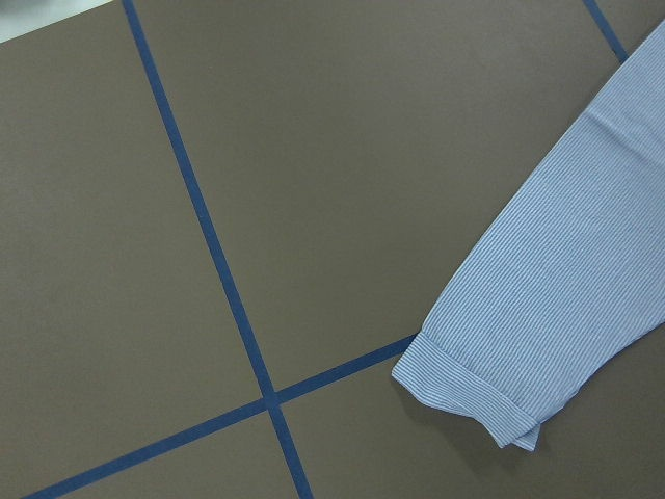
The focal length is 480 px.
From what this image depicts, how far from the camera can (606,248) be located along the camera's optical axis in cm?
39.9

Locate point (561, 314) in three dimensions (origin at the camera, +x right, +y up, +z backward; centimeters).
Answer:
(18.4, -5.0, -38.9)

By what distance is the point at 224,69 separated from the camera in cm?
44.1

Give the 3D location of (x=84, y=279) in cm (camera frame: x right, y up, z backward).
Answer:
(-20.8, -2.2, -40.4)

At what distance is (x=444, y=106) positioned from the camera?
0.43 meters

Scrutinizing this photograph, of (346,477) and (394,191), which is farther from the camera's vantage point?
(394,191)

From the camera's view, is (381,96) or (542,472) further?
(381,96)

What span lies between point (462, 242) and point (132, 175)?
0.951ft

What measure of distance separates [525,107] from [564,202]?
9.1 cm

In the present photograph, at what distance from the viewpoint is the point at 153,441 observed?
37.6 cm

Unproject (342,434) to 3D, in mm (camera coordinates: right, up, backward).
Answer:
(7, -141, -374)

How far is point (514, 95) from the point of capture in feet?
1.41

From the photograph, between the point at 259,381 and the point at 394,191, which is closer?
the point at 259,381

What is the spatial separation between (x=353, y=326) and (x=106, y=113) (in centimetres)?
29.1

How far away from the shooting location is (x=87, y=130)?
0.43 m

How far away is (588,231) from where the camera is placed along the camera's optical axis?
0.40 m

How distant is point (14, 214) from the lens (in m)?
0.42

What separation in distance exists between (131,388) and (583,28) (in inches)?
19.83

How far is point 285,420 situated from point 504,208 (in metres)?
0.25

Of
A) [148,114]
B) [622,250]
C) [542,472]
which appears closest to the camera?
[542,472]

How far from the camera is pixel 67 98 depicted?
439 millimetres

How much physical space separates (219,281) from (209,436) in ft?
0.40

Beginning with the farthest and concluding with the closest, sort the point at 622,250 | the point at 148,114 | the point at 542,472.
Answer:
the point at 148,114, the point at 622,250, the point at 542,472
